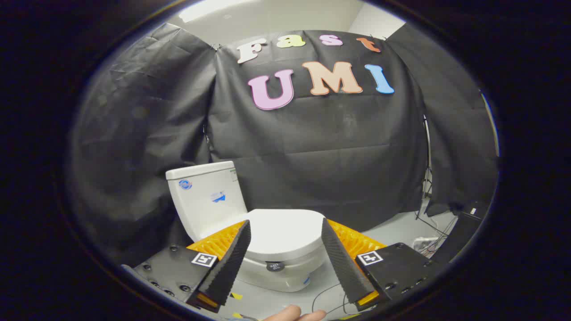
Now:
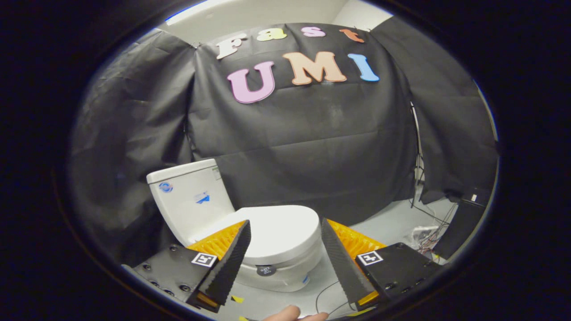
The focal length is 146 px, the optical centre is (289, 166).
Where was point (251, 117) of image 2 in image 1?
[269, 124]
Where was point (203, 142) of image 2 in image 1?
[221, 144]
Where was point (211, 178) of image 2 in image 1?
[228, 179]
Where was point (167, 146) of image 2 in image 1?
[187, 145]
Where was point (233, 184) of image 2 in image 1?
[248, 186]
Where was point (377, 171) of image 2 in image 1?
[386, 182]
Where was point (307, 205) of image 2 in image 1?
[317, 210]
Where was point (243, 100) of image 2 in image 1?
[262, 107]
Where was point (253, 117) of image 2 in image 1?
[271, 124]
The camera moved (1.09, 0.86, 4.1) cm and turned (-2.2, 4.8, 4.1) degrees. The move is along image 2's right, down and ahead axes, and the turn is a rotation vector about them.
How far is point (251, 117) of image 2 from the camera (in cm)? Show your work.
Match in image 1: (269, 124)
Lens distortion: too large to triangulate
Estimated depth ~ 76.5 cm
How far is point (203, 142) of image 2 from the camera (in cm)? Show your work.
Match in image 1: (221, 144)
Lens distortion: too large to triangulate
Estimated depth ~ 79.9 cm
